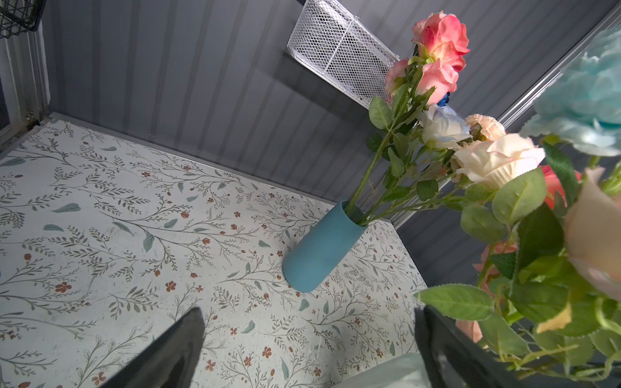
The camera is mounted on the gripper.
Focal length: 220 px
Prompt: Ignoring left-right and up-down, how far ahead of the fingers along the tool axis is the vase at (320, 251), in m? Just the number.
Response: 0.278

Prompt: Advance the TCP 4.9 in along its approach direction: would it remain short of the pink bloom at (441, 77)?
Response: Yes

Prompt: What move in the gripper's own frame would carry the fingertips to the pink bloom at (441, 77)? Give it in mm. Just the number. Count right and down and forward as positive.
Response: 188, -88, 279

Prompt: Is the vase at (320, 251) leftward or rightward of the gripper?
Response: right

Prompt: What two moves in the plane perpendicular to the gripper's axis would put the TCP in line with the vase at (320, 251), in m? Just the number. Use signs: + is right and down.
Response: 0.023, 0.201

